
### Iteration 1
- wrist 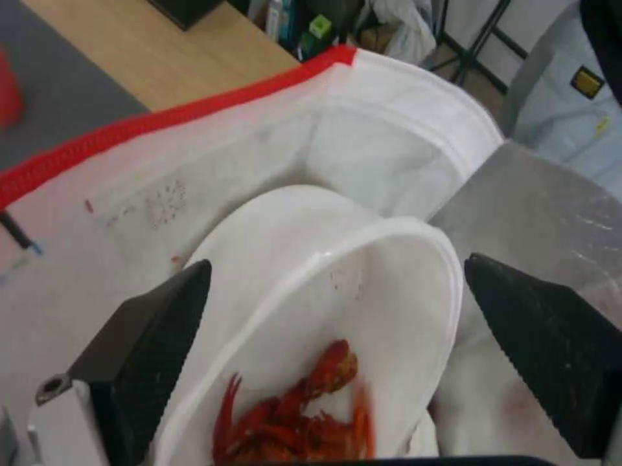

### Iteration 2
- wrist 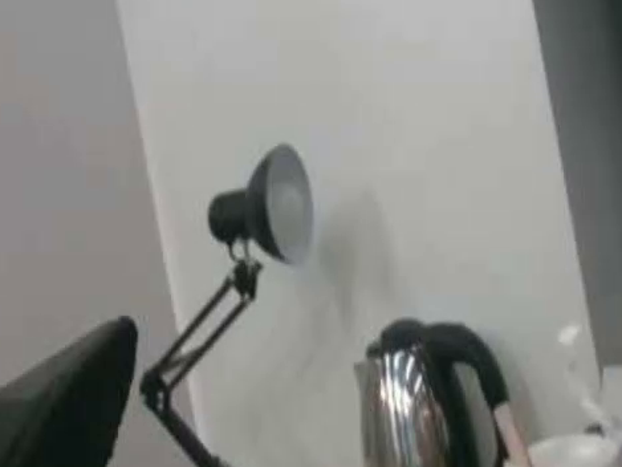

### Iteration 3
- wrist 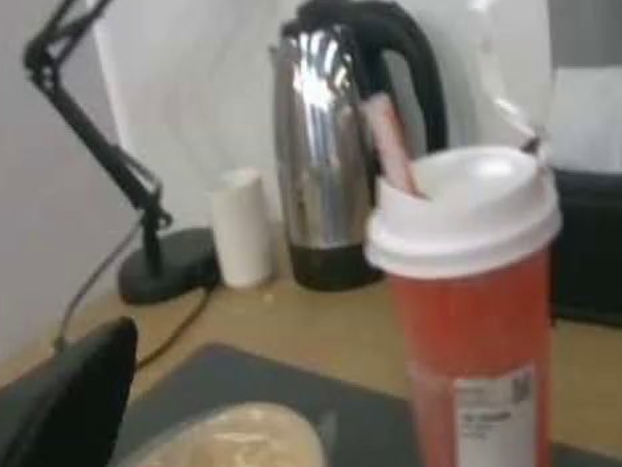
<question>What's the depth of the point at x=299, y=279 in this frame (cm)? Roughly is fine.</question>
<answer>Close to 77 cm.</answer>
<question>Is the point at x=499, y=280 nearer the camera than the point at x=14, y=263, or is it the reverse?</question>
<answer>Going with the point at x=499, y=280.</answer>
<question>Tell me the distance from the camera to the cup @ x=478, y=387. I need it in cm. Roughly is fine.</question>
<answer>The camera is 29 cm from the cup @ x=478, y=387.</answer>
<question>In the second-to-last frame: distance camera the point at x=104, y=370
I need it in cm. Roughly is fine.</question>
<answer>It's 11 cm away.</answer>
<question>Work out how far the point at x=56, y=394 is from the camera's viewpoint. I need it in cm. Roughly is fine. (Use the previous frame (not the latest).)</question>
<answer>It's about 9 cm away.</answer>
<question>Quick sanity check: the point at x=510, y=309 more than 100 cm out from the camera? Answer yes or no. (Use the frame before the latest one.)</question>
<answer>No</answer>
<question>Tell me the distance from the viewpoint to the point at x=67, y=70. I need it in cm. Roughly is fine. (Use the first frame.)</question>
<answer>Somewhere near 44 cm.</answer>
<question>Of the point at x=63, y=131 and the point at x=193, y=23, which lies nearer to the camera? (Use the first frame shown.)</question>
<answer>That would be the point at x=63, y=131.</answer>
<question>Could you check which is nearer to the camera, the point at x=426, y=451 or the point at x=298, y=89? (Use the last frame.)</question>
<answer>It's the point at x=426, y=451.</answer>
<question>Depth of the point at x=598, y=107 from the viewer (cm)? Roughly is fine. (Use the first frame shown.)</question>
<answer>The point at x=598, y=107 sits about 65 cm away.</answer>
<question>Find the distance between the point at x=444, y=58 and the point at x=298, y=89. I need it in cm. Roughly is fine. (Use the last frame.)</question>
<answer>approx 17 cm</answer>
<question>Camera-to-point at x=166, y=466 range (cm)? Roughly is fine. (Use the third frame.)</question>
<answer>Around 41 cm.</answer>
